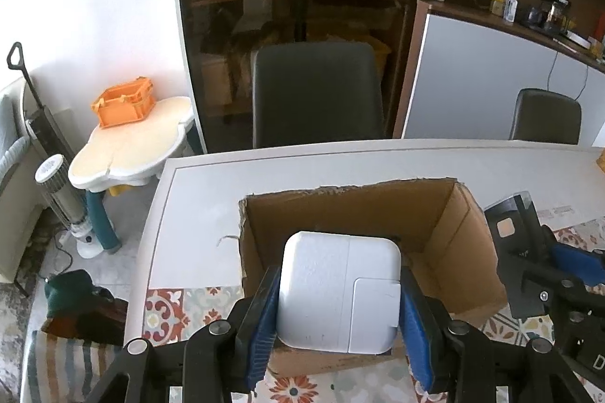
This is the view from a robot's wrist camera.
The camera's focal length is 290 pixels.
For the white square power adapter, is its width over 1.1 inches? Answer: Yes
For this photo, is the white square power adapter or the open cardboard box closer to the camera? Answer: white square power adapter
